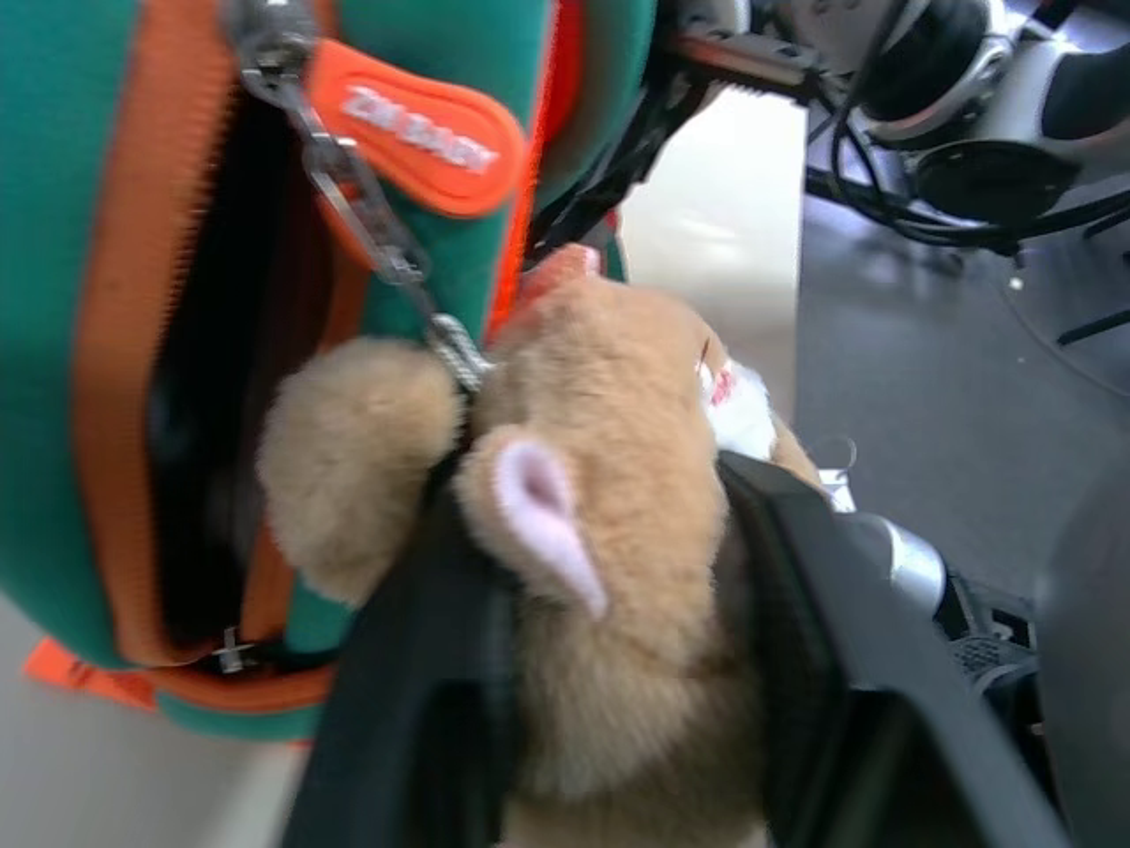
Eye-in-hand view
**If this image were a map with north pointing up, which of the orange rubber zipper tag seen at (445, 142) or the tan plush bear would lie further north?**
The orange rubber zipper tag.

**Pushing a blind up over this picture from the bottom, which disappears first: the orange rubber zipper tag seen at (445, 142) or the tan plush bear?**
The tan plush bear.

